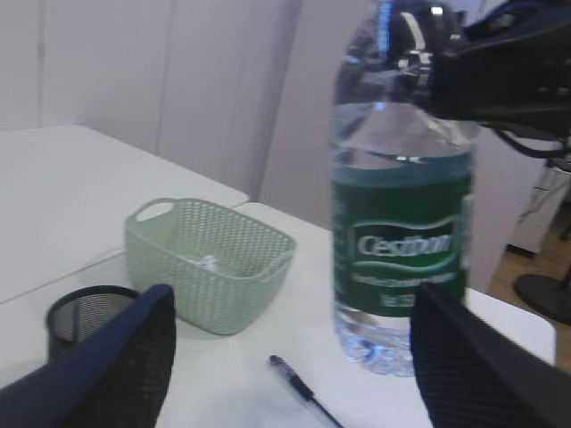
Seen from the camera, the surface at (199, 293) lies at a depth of 509 mm.
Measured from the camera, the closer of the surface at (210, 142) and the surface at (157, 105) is the surface at (157, 105).
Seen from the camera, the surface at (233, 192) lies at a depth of 960 mm.
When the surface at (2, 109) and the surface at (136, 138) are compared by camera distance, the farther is the surface at (136, 138).
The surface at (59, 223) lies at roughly 712 mm from the camera.
